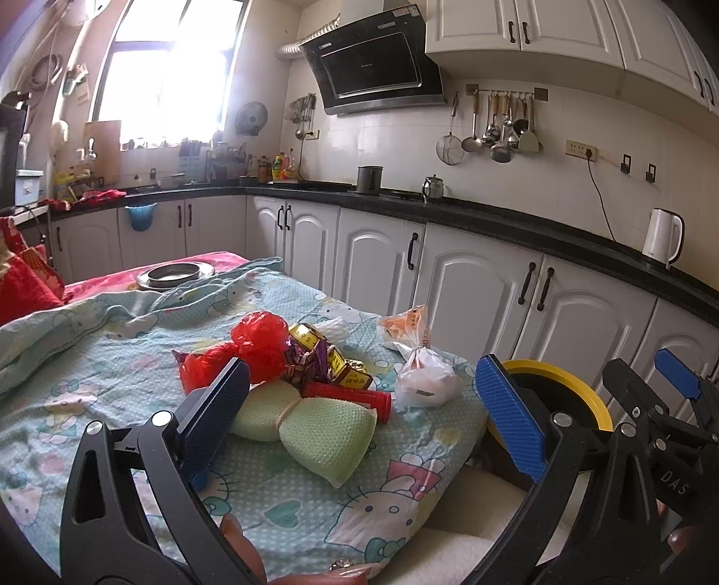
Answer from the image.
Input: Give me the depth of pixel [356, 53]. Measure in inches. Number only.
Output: 46.6
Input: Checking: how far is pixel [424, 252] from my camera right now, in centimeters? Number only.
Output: 89.9
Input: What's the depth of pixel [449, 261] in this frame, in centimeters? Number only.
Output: 84.7
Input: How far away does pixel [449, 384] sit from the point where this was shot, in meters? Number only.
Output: 0.275
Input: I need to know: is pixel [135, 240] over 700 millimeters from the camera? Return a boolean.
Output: true
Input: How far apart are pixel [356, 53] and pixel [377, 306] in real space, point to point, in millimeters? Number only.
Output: 1430
